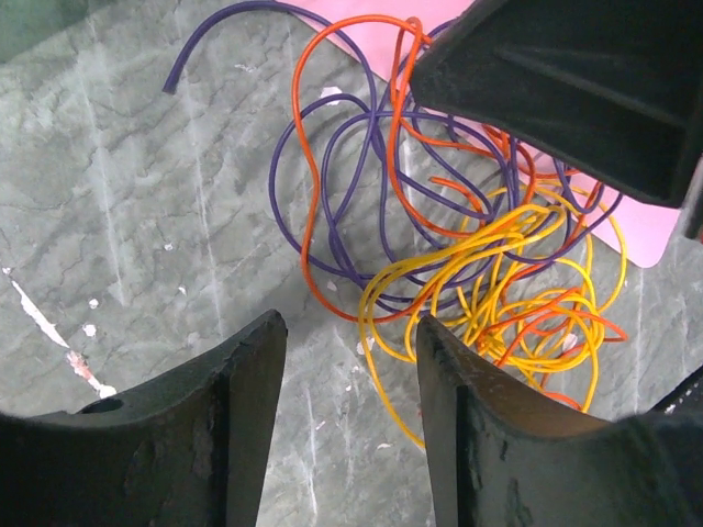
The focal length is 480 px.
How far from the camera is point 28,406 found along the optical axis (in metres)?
0.15

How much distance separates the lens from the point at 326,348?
0.601ft

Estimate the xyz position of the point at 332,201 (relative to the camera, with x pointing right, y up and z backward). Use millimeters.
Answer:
(-7, 23, -174)

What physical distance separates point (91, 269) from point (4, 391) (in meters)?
0.05

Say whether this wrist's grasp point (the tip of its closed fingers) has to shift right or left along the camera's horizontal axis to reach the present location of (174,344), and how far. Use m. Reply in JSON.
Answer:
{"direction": "left", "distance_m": 0.060}

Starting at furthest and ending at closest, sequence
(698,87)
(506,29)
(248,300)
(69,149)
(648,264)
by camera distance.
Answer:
(648,264) → (248,300) → (69,149) → (506,29) → (698,87)

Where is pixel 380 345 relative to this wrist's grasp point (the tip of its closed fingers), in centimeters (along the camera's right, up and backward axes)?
(1.2, -1.4, -3.7)

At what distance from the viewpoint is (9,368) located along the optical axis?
0.15 m

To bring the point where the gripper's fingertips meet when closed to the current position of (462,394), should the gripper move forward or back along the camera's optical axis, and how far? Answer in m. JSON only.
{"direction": "back", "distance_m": 0.066}

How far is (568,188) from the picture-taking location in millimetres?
197

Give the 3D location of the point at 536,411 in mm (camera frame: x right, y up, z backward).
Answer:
(29, -23, -74)

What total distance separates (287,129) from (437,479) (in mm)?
119

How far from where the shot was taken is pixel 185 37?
0.489ft

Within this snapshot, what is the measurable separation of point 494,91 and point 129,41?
109 mm

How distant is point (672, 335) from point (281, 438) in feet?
0.71

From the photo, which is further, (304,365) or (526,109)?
(304,365)

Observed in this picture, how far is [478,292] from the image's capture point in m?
0.20

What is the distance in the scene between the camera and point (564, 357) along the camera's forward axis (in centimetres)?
22.2

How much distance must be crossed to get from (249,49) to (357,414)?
0.14 m

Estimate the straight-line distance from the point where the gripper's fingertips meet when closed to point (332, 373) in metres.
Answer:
0.04

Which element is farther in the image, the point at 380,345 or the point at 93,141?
the point at 380,345

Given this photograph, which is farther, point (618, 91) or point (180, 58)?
point (180, 58)

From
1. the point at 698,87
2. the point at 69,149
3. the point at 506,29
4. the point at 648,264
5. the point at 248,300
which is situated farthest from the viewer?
the point at 648,264

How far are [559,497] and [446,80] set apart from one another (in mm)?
111

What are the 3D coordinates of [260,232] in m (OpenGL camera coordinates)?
(-0.031, 0.011, -0.167)

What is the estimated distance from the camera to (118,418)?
0.227 ft

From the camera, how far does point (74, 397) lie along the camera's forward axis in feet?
0.51
